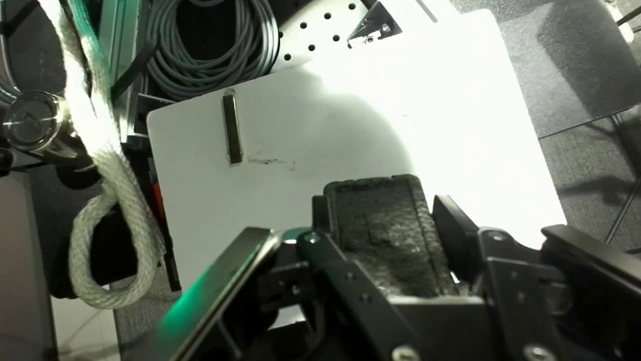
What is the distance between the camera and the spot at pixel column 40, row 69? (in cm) 41.1
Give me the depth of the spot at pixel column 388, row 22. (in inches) 12.7
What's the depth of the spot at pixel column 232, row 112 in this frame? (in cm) 31.1
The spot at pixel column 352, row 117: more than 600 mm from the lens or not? no
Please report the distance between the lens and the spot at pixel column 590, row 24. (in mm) 342
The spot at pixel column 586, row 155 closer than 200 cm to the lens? yes
